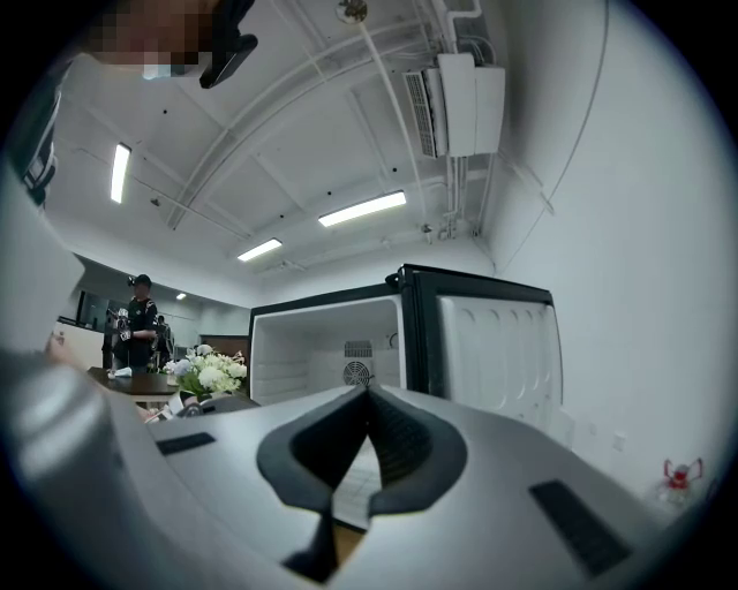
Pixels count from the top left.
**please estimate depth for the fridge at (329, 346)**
About 1.7 feet.

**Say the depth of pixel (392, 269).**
About 10.9 feet.

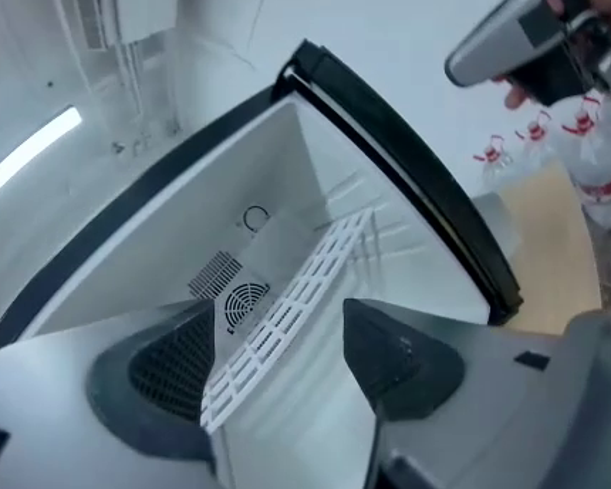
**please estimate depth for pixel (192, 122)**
About 7.9 feet.

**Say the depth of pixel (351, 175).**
About 0.8 feet.

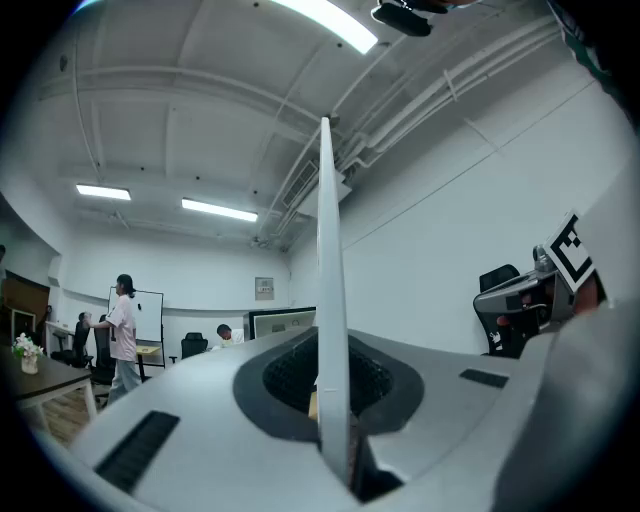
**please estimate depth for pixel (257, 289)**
About 10.8 feet.

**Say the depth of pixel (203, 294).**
About 8.3 feet.

